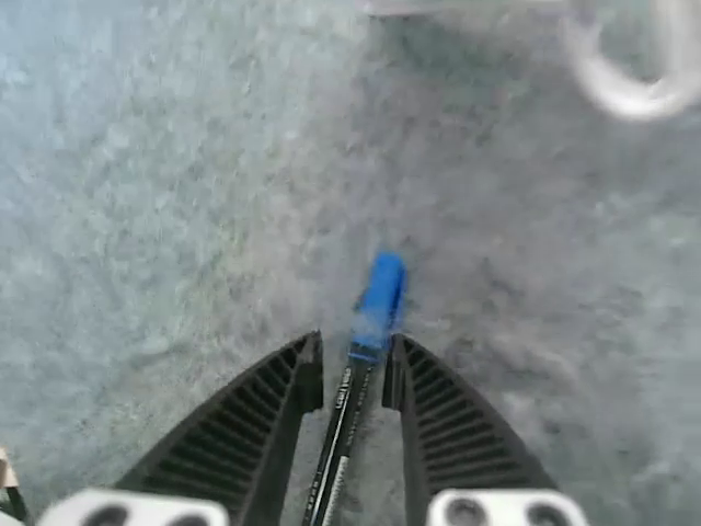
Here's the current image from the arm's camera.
### For this image, determine the depth of the spot at 651,37. [mm]
Depth: 267 mm.

### Please determine how far apart the spot at 451,501 and the spot at 90,286 are. [mm]
My estimate is 187 mm.

### Find the distance between the spot at 423,282 and the camera. [mm]
I'd say 212 mm.

### Tell me the distance from the viewpoint to the spot at 16,238. [mm]
217 mm from the camera.

### The spot at 45,231 is it farther from camera than the spot at 238,429? Return a boolean.
true

### the camera and the spot at 451,501 more than 34 mm apart? Return a boolean.
true

### distance camera the spot at 90,286
[mm]
210 mm, roughly.

### What's the 3D distance the spot at 238,429 to the spot at 16,238? [mm]
Around 181 mm, point to point.

